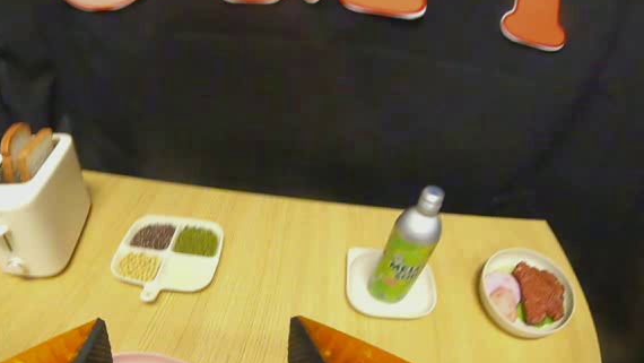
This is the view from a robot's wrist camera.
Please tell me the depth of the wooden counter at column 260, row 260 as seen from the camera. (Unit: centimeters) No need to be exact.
about 55 cm
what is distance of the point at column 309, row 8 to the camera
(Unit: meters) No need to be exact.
about 0.54 m
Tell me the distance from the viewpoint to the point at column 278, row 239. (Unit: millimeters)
about 599 mm
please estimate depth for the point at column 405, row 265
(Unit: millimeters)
about 447 mm
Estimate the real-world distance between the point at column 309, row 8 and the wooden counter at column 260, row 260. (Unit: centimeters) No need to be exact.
about 46 cm
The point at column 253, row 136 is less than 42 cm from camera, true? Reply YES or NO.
NO
